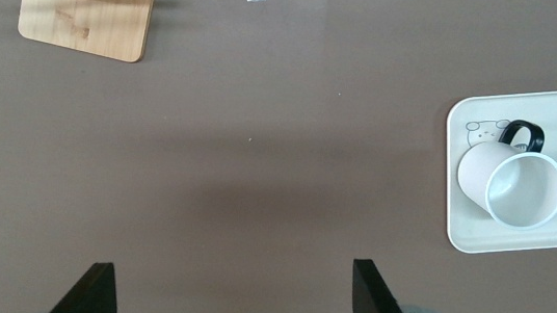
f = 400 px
Please report the distance between the lens and the cup. In inches, please. Just the number.
21

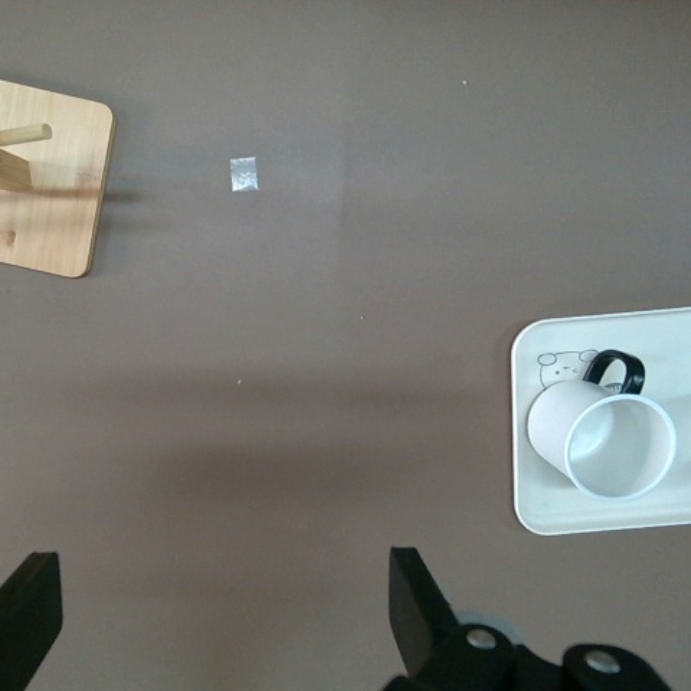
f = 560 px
Please report the distance between the lens and the cup. In inches, please. Just the number.
22

